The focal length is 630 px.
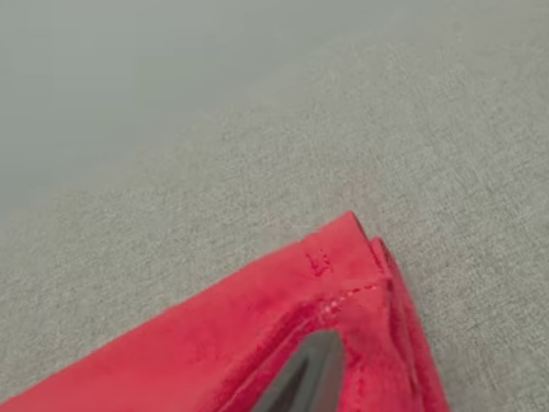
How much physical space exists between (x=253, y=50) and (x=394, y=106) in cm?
41.6

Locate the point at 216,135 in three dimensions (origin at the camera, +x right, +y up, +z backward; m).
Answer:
(-0.026, 0.033, -0.330)

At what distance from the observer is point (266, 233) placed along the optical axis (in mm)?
233

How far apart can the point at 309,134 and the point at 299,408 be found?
19.7 centimetres

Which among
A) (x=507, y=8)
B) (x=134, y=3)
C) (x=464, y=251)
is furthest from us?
(x=134, y=3)

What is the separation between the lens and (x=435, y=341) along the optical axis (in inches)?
6.16

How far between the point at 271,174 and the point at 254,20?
0.408 meters

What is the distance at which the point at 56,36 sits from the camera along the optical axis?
650 mm

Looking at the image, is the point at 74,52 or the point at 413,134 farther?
the point at 74,52

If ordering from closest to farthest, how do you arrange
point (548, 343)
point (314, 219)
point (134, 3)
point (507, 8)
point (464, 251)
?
point (548, 343) < point (464, 251) < point (314, 219) < point (507, 8) < point (134, 3)

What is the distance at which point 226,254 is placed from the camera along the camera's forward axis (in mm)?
236

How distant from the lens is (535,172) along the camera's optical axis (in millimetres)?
184

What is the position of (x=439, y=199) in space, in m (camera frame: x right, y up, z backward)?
(0.051, 0.003, -0.198)

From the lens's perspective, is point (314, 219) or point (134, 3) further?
point (134, 3)

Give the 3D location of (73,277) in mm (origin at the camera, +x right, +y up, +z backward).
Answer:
(-80, -31, -287)

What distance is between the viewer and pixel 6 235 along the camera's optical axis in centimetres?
36.7

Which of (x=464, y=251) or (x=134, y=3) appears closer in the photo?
(x=464, y=251)

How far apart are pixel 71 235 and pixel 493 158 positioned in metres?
0.204

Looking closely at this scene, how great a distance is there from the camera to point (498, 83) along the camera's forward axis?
0.757 ft

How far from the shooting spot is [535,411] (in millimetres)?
128

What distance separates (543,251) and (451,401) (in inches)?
1.98

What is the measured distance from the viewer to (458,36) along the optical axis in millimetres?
277

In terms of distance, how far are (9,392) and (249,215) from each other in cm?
10.3
